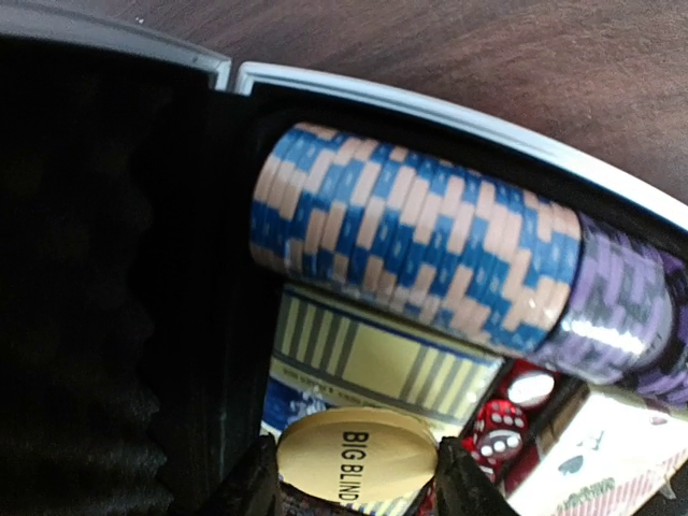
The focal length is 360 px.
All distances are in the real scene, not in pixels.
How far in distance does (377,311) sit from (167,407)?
82 millimetres

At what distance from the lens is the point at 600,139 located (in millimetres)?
89

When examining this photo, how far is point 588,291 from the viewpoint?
2.51 inches

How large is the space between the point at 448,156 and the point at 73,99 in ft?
0.26

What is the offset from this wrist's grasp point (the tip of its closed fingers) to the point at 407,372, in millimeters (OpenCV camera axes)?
(14, -23, 6)

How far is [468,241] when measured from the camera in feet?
0.22

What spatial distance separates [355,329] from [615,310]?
6.7 cm

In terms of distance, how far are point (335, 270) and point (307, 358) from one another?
41 mm

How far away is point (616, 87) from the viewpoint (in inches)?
3.23

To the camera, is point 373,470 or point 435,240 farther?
point 373,470

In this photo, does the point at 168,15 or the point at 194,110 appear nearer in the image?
the point at 194,110

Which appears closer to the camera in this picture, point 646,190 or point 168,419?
point 646,190

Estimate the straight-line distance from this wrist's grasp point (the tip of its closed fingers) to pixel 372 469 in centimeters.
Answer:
0.6

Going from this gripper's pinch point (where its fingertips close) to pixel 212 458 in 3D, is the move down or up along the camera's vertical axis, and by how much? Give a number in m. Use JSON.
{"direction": "down", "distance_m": 0.019}

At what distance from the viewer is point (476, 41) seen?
9.0 centimetres

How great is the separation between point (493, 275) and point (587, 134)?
0.214ft

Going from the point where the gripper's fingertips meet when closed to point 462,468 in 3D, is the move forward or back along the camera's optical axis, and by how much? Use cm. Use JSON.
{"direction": "back", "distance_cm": 2.2}

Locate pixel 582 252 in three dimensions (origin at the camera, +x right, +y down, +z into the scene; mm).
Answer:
(47, -3, 65)

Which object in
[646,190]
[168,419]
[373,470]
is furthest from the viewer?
[168,419]

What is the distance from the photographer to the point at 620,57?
7.8 cm

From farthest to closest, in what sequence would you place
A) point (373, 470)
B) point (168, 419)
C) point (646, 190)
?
point (168, 419), point (373, 470), point (646, 190)

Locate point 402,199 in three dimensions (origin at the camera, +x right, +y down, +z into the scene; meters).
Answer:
(0.010, -0.014, 0.070)

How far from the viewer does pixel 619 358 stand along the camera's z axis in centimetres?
6.5

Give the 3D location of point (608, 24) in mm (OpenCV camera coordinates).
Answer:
(80, -76, 76)

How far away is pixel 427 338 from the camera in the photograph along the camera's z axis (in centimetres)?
9.6

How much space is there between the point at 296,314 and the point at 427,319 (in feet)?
0.14

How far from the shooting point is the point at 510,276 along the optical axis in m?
0.07
